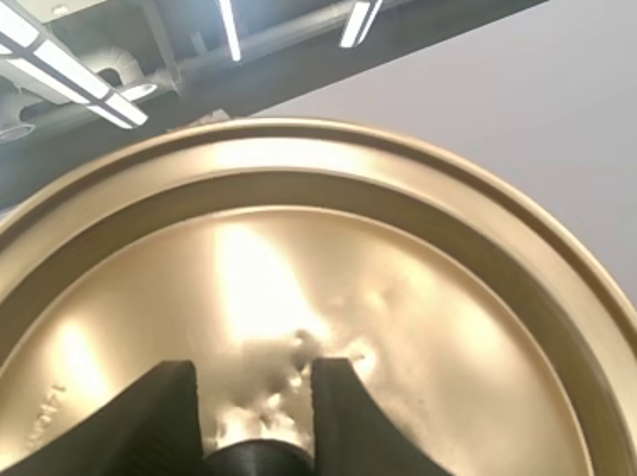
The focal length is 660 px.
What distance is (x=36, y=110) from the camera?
166.08 inches

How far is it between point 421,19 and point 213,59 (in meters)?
1.563

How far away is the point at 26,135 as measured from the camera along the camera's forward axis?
13.804 ft

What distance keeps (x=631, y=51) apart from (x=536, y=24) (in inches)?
3.02

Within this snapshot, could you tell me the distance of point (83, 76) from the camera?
11.806 feet

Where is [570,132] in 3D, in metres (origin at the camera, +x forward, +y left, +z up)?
(0.483, -0.187, 0.078)

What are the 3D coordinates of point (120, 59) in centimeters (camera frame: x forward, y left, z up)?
(419.7, 125.3, 113.2)

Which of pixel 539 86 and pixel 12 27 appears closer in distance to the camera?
pixel 539 86

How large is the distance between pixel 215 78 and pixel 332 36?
0.889 meters

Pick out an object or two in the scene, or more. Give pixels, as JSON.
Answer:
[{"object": "dimpled gold lid", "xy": [490, 297]}]

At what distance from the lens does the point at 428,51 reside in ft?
1.533

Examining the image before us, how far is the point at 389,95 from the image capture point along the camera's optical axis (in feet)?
1.539

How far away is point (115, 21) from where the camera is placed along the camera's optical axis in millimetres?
4204

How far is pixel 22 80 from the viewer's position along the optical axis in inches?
151.70

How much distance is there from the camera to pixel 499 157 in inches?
18.87

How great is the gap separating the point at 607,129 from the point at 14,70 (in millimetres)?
3755
